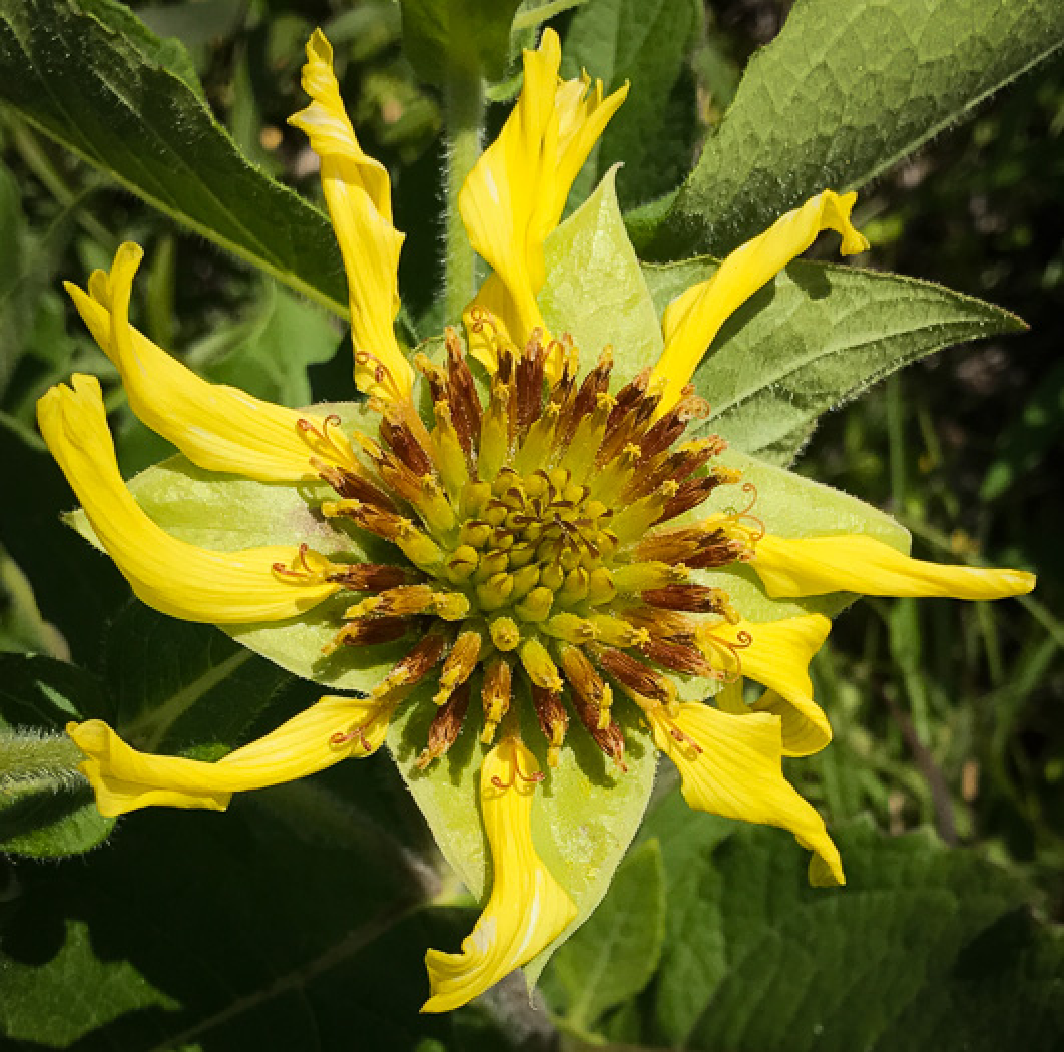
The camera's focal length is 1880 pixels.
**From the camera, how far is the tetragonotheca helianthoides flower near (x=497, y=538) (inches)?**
About 4.2in.

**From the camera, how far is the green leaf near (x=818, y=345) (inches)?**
About 4.5in.

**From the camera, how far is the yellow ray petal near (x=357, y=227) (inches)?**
About 4.2in.

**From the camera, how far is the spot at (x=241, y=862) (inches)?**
About 5.5in.

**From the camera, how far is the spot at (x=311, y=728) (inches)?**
About 4.0in.

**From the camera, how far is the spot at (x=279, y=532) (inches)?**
About 4.1in.

